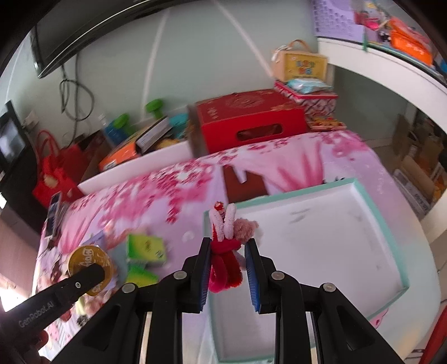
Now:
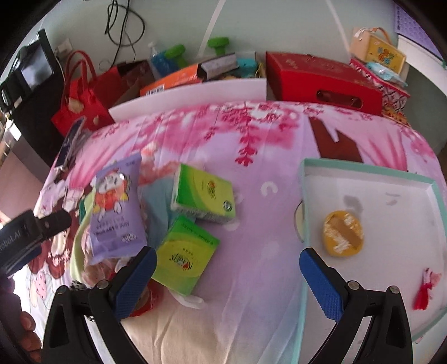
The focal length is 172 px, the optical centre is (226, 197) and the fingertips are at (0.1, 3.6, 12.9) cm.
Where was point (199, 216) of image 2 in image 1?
[145, 263]
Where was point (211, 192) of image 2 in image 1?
[147, 248]
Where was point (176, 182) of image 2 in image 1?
[126, 246]
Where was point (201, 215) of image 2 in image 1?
[145, 262]
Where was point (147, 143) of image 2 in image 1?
[110, 214]
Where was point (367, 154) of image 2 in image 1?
[273, 183]
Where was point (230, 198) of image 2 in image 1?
[161, 249]
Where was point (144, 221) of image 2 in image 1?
[115, 271]
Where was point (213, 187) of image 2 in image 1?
[148, 245]
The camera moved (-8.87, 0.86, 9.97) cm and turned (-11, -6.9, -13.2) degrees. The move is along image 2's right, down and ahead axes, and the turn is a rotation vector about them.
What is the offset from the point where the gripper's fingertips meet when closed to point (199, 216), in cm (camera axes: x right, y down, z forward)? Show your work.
Match in image 1: (145, 263)
Lens distortion: too large to triangulate
Estimated depth ≈ 16.7 cm
Right of the camera = (x − centre x) × depth ÷ focal length = (199 − 226) × 16.7 ÷ 172 = -2.6 cm
Down from the camera = (y − centre y) × depth ÷ focal length = (216 − 197) × 16.7 ÷ 172 = 1.8 cm
From the fingertips = (right, down, depth) − fingertips = (-2.6, 1.8, 16.7) − (0.1, 3.6, 12.9) = (-2.7, -1.8, 3.8) cm
Between the fingers? no
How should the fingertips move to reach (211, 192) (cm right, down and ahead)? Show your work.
Match in image 1: (147, 248)
Lens distortion: too large to triangulate
Estimated depth ≈ 16.8 cm
Right of the camera = (x − centre x) × depth ÷ focal length = (211 − 226) × 16.8 ÷ 172 = -1.5 cm
Down from the camera = (y − centre y) × depth ÷ focal length = (192 − 197) × 16.8 ÷ 172 = -0.5 cm
From the fingertips = (right, down, depth) − fingertips = (-1.5, -0.5, 16.8) − (0.1, 3.6, 12.9) = (-1.6, -4.1, 3.9) cm
Between the fingers? no
